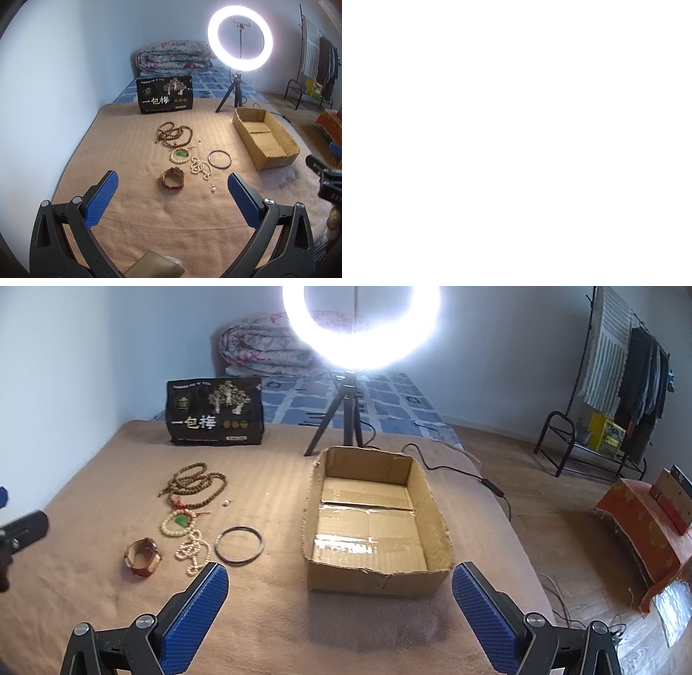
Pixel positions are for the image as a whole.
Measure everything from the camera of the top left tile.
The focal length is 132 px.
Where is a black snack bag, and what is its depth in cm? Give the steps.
Position in the image: (165, 94)
Edges: (137, 97), (193, 91)
Size in pixels = √((193 - 137)² + (97 - 91)²) = 56 px
Physical size ≈ 23.5 cm
Depth = focal length · physical size / size in pixels = 132 · 23.5 / 56 = 55.4 cm
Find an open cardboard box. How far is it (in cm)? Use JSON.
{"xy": [265, 137], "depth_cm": 40.1}
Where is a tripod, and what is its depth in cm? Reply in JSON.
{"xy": [240, 38], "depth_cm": 32.8}
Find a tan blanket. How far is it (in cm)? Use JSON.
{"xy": [133, 214], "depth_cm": 24.9}
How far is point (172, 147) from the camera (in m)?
0.404
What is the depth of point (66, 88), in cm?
35.3
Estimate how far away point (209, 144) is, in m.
0.403
